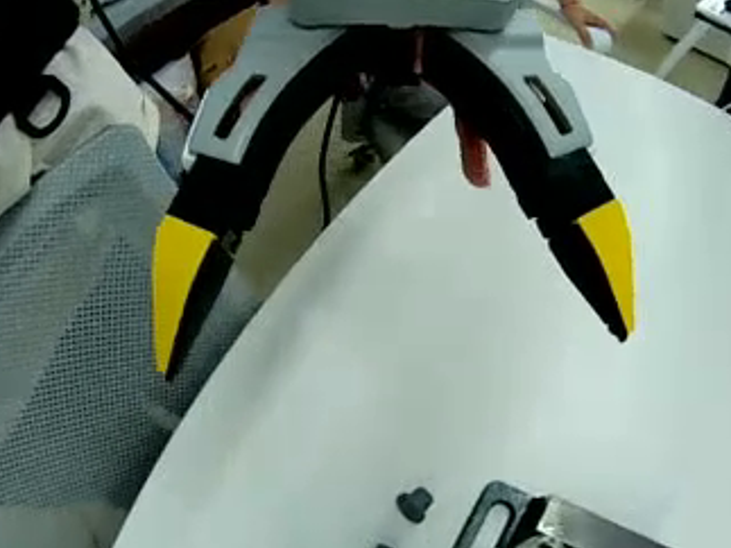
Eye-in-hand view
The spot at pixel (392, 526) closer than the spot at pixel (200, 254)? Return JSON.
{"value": false}

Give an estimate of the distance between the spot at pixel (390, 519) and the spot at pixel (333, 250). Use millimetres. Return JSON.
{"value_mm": 188}

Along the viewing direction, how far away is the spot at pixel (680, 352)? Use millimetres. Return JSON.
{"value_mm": 270}

